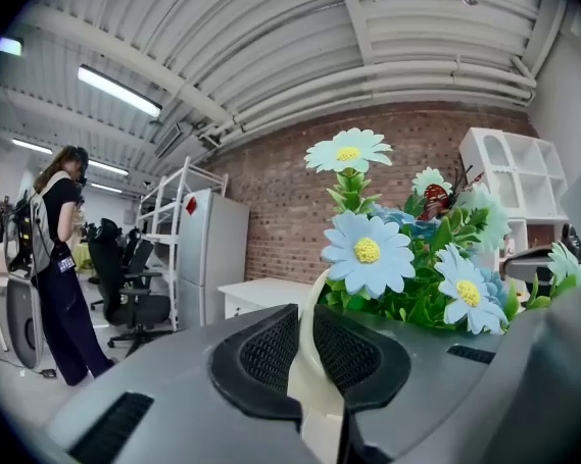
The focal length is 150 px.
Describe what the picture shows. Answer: A black gripper is in front of artificial flowers on a grey surface, with a person standing to the left in a large room with a brick wall.
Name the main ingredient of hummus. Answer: chickpeas
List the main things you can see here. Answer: flowers, gripper, person, office chair, fridge, shelves
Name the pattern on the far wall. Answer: red-brown brickwork
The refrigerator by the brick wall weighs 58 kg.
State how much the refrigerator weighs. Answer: The refrigerator weighs 58 kg.
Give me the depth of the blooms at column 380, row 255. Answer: 9 cm
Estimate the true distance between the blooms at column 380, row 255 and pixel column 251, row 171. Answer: 203 cm
